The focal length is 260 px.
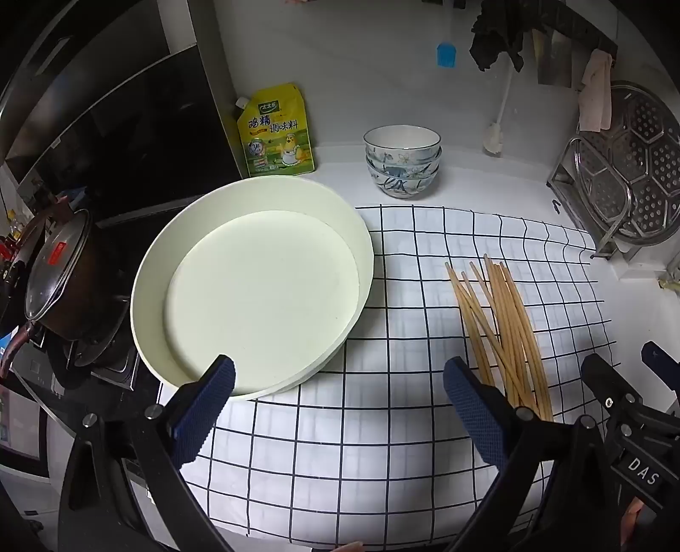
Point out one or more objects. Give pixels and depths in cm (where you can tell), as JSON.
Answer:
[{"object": "checked cloth", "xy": [382, 446], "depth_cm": 22.6}, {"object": "wide cream basin", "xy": [254, 288], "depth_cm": 30.5}, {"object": "glass lid", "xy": [59, 272]}, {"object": "hanging blue brush", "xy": [446, 54]}, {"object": "gas stove", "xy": [106, 356]}]

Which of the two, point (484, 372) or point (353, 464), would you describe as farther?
point (484, 372)

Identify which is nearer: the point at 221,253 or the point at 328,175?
the point at 221,253

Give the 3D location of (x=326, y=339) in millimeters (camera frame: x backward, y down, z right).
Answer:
(-267, 57, -14)

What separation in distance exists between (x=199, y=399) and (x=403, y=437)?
22.4 centimetres

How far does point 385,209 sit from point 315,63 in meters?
0.28

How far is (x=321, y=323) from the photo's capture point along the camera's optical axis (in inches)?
10.94

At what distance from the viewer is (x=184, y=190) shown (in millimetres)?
432

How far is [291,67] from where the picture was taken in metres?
0.32

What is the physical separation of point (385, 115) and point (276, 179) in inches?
9.42

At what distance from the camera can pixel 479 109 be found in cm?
35.0

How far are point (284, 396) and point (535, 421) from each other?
0.25 metres

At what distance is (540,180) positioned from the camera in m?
0.44

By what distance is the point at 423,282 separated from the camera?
324mm

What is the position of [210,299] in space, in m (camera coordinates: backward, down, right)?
(-0.301, 0.019, -0.163)

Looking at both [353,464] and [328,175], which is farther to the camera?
[328,175]

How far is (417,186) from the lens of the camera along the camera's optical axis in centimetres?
36.4

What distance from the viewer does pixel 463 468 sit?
202 mm
